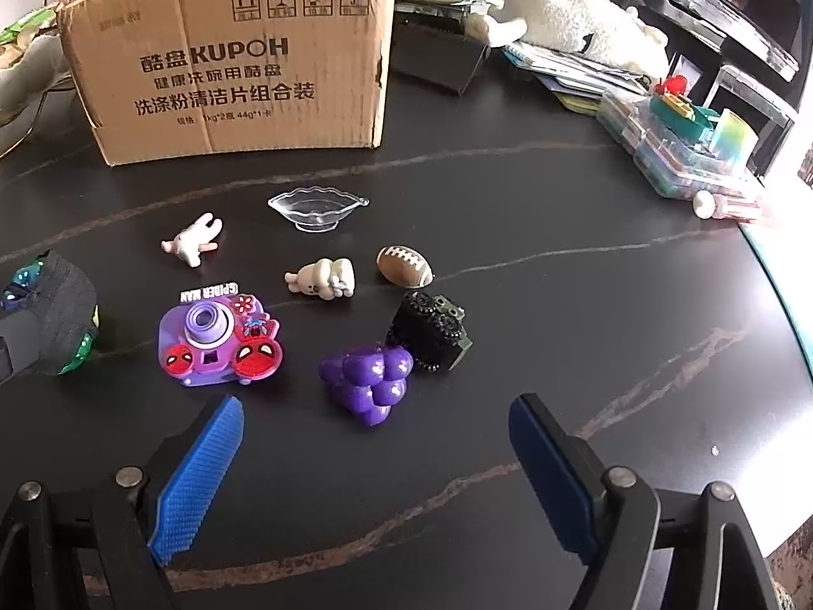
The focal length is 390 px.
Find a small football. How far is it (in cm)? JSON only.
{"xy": [399, 264], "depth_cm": 20.3}
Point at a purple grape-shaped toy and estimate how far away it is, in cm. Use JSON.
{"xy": [367, 378], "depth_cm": 15.0}
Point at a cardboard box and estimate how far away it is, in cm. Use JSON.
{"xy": [247, 47], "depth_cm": 20.5}
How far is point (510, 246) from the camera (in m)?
0.238
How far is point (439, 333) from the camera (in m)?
0.167
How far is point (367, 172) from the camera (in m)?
0.271
